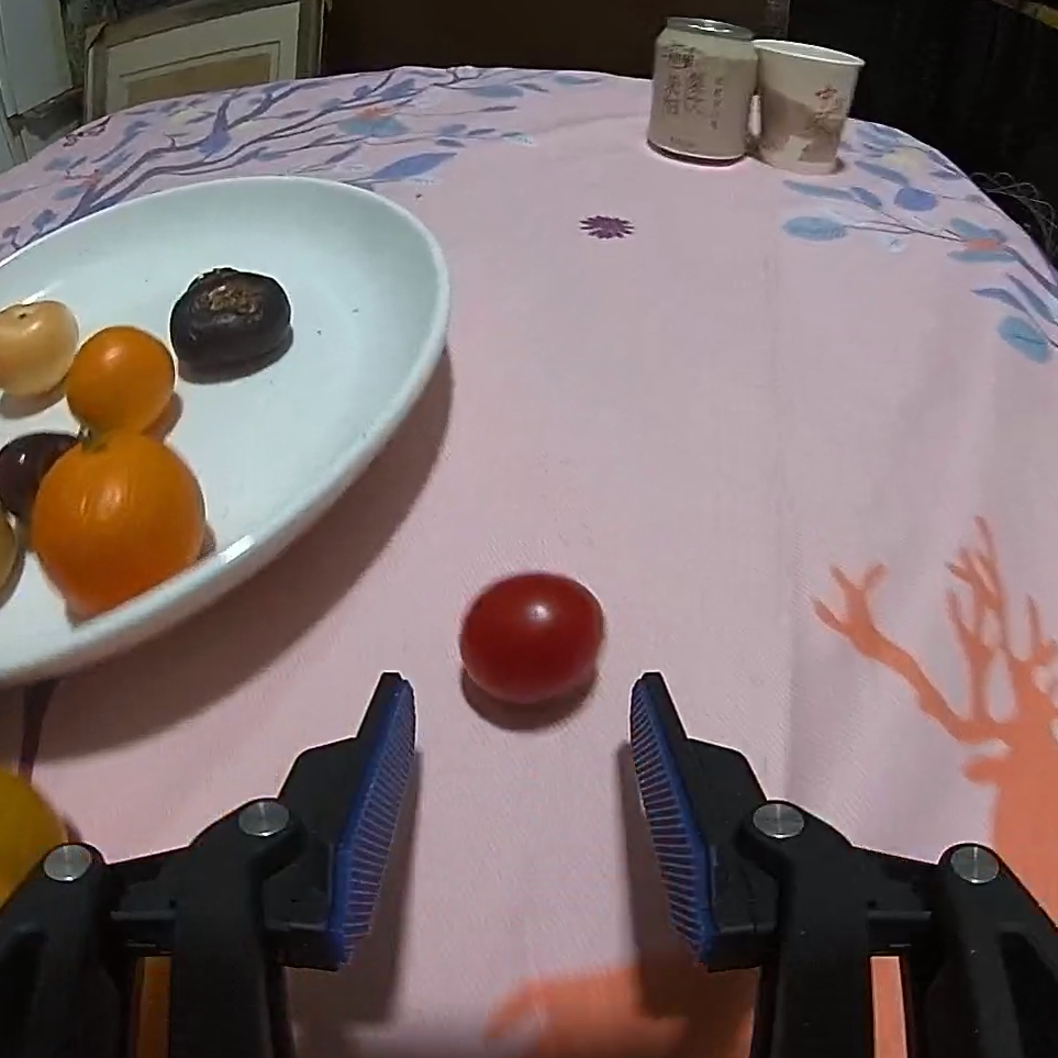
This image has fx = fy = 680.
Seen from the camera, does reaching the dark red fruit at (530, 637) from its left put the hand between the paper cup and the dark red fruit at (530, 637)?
No.

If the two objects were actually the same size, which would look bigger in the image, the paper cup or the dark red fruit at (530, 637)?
The dark red fruit.

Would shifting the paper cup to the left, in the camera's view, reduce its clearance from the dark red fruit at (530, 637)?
Yes.

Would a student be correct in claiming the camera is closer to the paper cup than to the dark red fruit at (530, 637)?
No.

